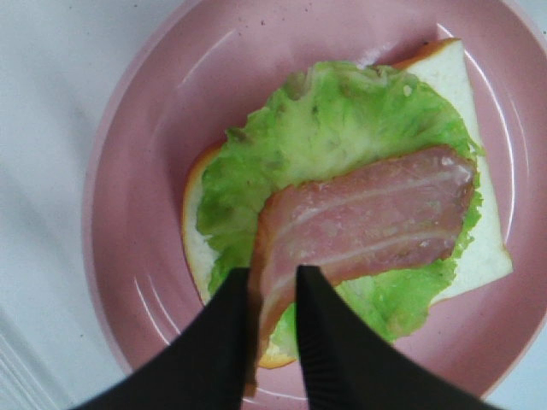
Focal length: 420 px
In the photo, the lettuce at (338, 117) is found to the right of the gripper.
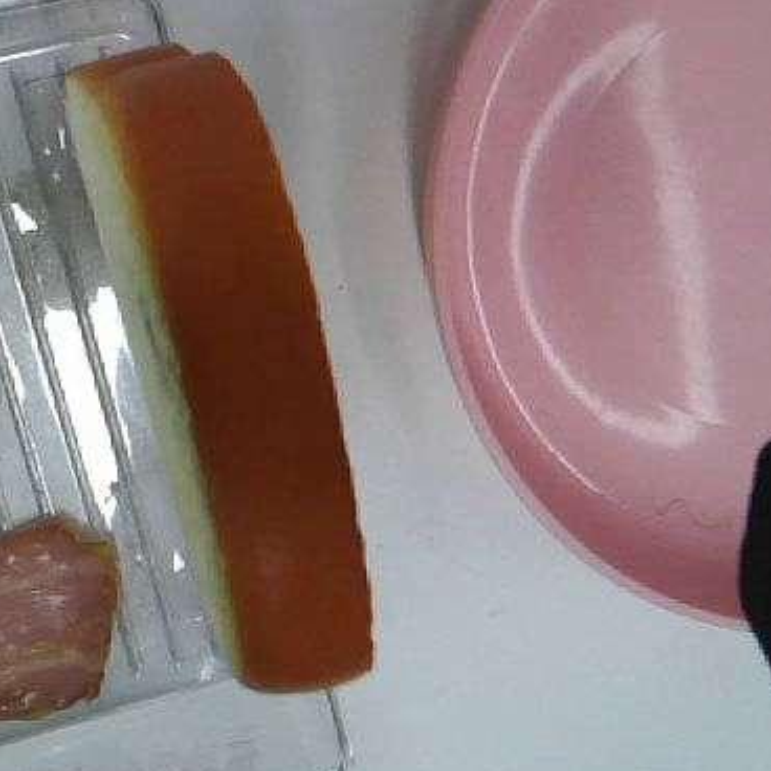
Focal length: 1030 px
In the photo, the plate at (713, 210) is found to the right of the gripper.
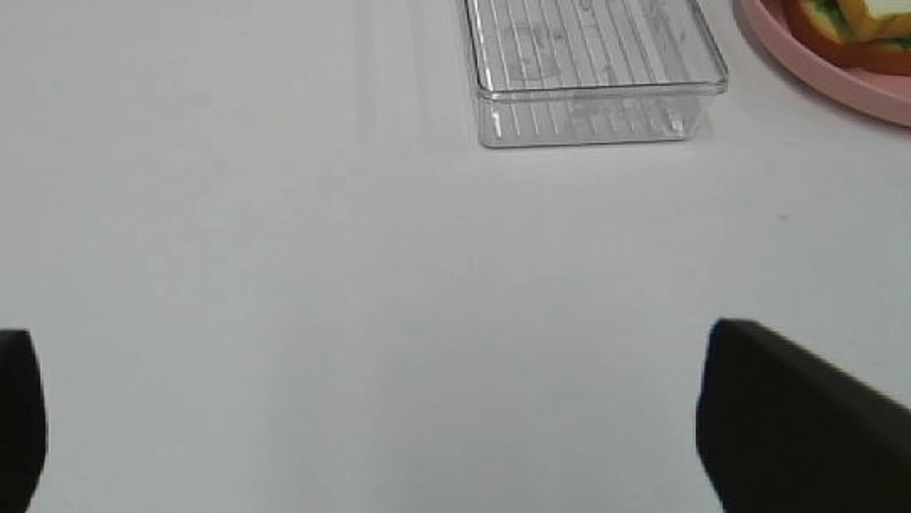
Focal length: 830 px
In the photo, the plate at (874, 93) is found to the right of the gripper.
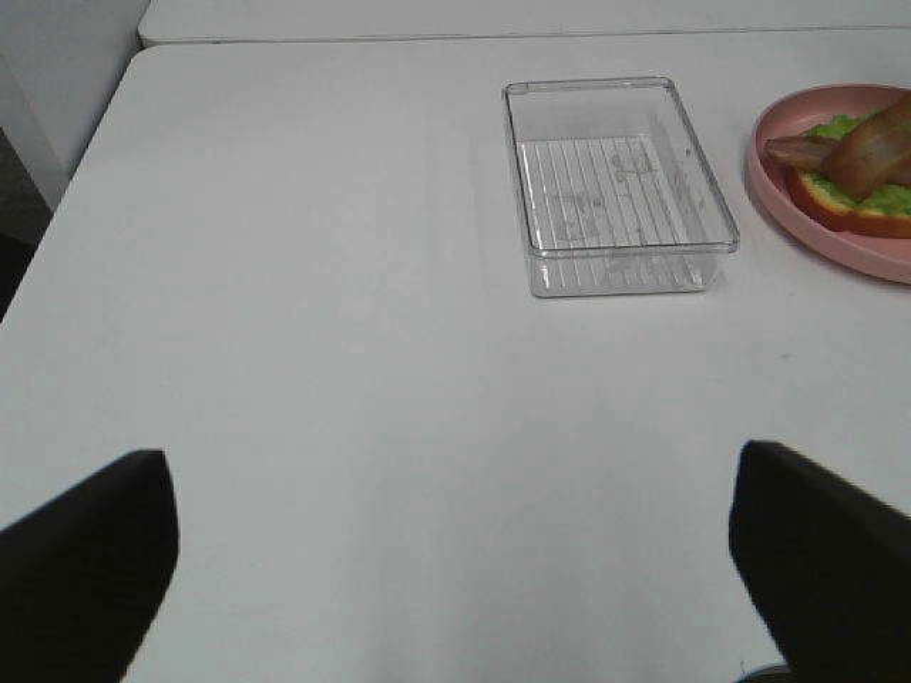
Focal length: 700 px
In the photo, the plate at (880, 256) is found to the right of the gripper.
